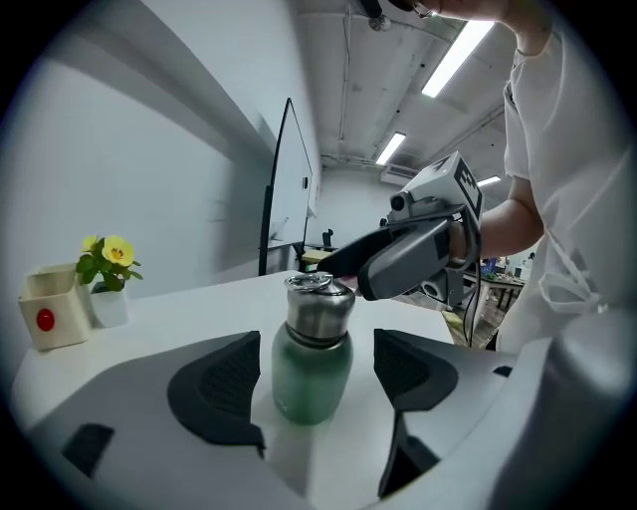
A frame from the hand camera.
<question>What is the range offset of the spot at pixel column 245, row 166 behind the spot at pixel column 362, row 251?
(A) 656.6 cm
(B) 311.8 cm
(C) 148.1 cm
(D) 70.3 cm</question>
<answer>(D) 70.3 cm</answer>
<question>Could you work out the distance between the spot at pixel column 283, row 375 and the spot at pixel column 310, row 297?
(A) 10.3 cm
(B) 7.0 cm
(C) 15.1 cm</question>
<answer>(B) 7.0 cm</answer>
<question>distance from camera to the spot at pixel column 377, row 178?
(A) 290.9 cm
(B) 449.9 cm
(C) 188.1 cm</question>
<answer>(B) 449.9 cm</answer>
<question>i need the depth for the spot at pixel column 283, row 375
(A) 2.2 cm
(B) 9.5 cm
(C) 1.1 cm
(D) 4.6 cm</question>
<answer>(B) 9.5 cm</answer>
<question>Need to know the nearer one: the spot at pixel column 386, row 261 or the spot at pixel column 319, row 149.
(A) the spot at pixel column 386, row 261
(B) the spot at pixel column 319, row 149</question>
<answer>(A) the spot at pixel column 386, row 261</answer>
